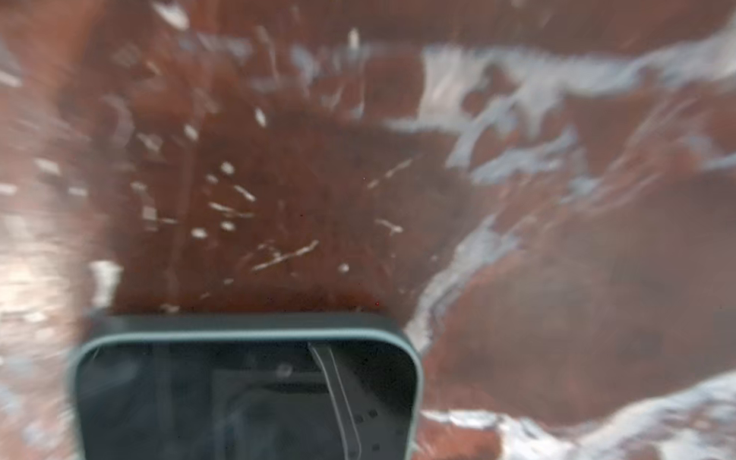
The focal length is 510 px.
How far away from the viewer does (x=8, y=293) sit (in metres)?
0.09

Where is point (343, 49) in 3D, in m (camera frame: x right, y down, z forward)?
(-0.005, -0.029, 0.091)

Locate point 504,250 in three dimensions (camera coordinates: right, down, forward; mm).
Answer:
(26, 4, 115)

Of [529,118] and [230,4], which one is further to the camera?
[529,118]

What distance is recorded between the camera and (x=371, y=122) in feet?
0.32

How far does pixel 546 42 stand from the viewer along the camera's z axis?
0.330 feet

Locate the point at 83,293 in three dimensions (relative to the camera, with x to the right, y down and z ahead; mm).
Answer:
(-57, 12, 93)

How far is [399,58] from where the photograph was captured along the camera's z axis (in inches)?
3.70

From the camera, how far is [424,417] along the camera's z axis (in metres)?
0.13

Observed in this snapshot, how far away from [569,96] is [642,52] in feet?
0.04

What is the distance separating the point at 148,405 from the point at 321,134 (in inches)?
2.39

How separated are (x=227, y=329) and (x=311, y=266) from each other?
0.068 feet

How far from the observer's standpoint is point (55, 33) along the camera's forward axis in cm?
7.5

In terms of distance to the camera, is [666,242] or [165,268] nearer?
[165,268]

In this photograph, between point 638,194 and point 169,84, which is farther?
point 638,194

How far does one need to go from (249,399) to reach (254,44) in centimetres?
6.5

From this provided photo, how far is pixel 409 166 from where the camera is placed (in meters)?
0.10

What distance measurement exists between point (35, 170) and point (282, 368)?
0.195ft

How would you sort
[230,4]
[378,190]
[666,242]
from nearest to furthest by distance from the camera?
[230,4], [378,190], [666,242]

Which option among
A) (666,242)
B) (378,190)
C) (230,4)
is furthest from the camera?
(666,242)

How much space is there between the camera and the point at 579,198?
0.12 metres

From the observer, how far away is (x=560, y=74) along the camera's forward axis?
0.10 meters
